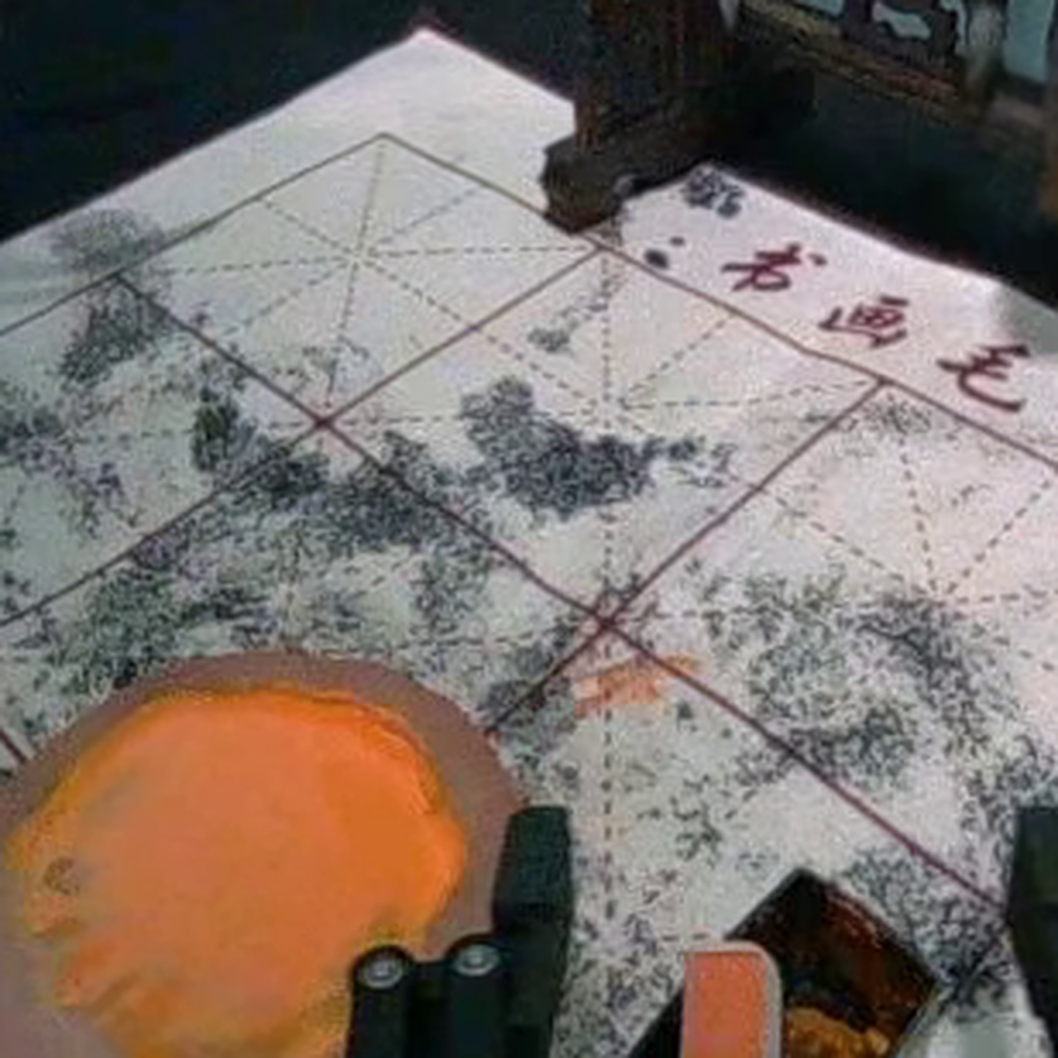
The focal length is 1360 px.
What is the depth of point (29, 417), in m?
0.34
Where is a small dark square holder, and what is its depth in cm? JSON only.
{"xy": [867, 966], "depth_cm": 19.7}
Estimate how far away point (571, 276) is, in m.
0.38
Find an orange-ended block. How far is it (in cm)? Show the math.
Location: (729, 1035)
Endpoints: (681, 1037), (781, 1037)
Span in the image = 781 - 681 = 100 px
Actual span ≈ 1.1 cm
Depth = focal length * actual span / span in the image = 1360 * 1.1 / 100 = 15.0 cm
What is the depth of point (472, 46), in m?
0.47
